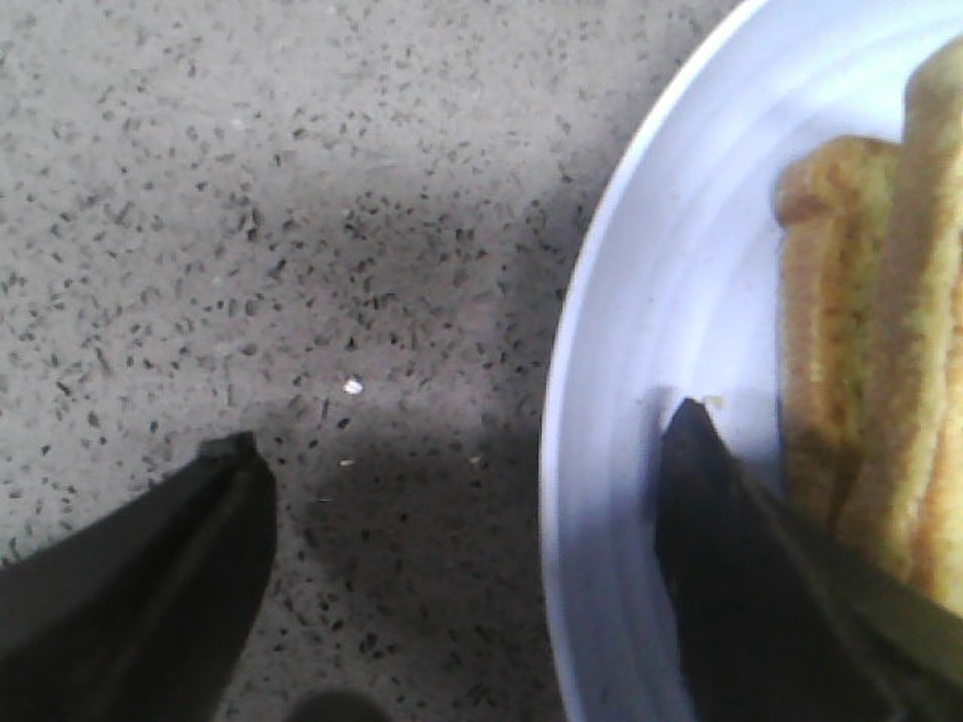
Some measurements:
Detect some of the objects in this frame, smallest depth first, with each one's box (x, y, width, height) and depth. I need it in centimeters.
- bread slice: [837, 39, 126, 573], 9.7 cm
- bread slice: [776, 135, 122, 393], 12.8 cm
- white plate: [542, 0, 421, 722], 13.8 cm

